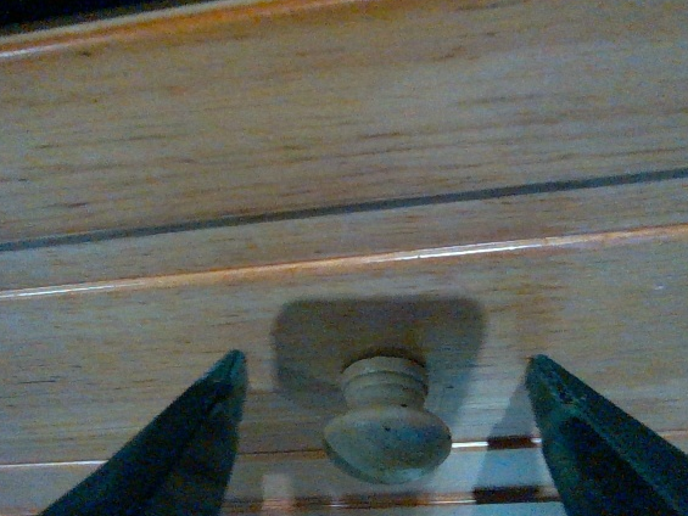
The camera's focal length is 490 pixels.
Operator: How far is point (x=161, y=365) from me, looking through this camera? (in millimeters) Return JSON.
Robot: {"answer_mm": 109}
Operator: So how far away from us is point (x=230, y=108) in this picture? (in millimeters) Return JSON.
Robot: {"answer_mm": 67}
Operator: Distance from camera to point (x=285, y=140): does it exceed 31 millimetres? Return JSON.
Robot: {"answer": true}
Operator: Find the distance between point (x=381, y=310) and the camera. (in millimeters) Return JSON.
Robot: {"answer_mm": 94}
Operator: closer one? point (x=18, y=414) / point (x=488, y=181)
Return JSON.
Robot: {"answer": "point (x=488, y=181)"}
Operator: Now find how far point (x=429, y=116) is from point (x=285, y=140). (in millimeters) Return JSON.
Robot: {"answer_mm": 21}
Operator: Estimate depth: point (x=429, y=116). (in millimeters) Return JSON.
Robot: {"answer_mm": 67}
